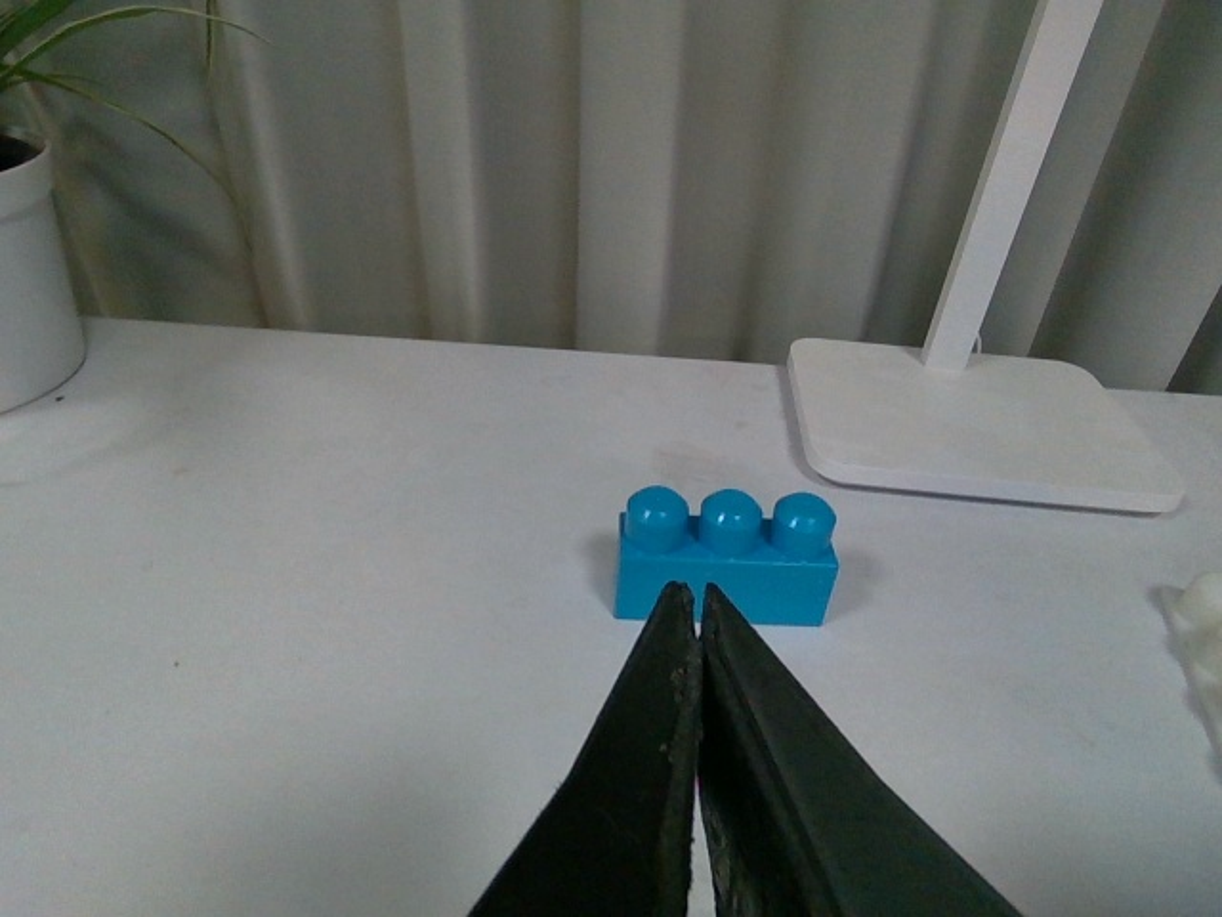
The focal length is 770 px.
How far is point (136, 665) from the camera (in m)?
0.33
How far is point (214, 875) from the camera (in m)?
0.26
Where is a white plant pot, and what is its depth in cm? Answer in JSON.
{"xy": [35, 268], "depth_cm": 47.2}
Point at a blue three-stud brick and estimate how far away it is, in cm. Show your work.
Location: (726, 556)
Edges: (619, 551), (837, 560)
Size in the image = sqrt((837 - 619)^2 + (560 - 551)^2) = 218 px
True size ≈ 9.7 cm
Depth = focal length * true size / size in the image = 770 * 9.7 / 218 = 34.3 cm
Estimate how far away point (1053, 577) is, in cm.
40.0
